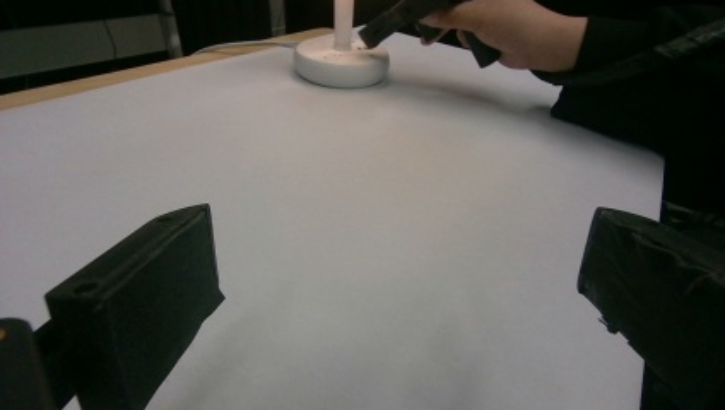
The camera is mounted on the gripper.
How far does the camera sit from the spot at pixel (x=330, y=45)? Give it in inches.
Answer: ~18.4 in
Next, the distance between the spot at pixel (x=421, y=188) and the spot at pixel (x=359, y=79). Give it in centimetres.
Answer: ~20.2 cm
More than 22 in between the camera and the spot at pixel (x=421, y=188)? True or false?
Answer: false
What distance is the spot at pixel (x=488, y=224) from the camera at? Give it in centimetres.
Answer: ~25.6 cm
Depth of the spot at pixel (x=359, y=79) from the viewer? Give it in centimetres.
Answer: ~42.8 cm
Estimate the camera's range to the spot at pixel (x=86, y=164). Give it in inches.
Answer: ~10.9 in
